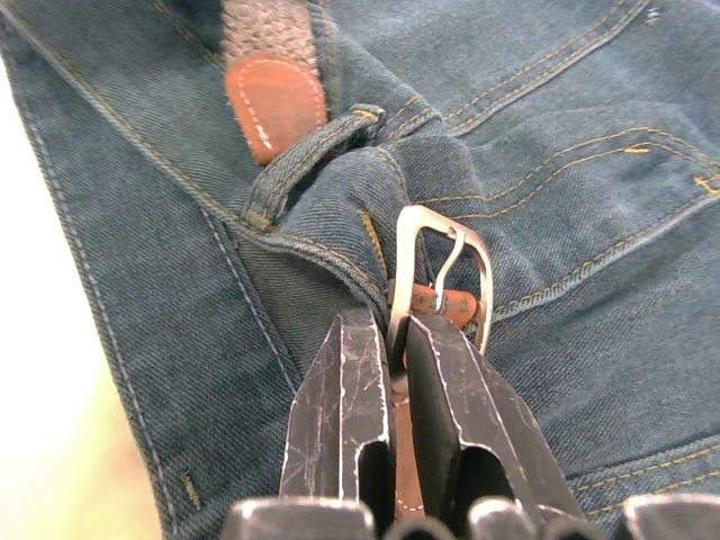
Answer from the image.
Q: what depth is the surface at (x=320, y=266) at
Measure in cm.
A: Around 10.7 cm
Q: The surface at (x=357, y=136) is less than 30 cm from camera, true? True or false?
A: True
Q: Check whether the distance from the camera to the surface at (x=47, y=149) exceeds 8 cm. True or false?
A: True
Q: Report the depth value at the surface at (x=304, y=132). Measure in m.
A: Around 0.129 m
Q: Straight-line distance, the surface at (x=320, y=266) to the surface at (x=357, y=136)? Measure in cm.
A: Around 4.5 cm
